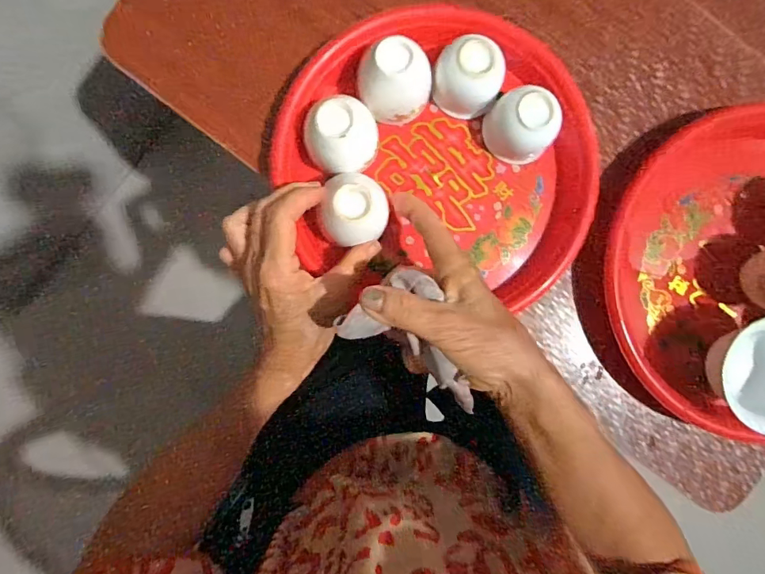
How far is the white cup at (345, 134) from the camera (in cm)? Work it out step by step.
Opposite edges: (340, 94), (340, 173)
True span ≈ 5.8 cm
Span in the image = 173 − 94 = 79 px
Focal length ≈ 470 px
Depth = focal length × true span / span in the image = 470 × 5.8 / 79 = 34.5 cm
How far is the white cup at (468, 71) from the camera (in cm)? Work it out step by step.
Opposite edges: (468, 34), (468, 119)
True span ≈ 6.4 cm
Span in the image = 119 − 34 = 85 px
Depth = focal length × true span / span in the image = 470 × 6.4 / 85 = 35.4 cm
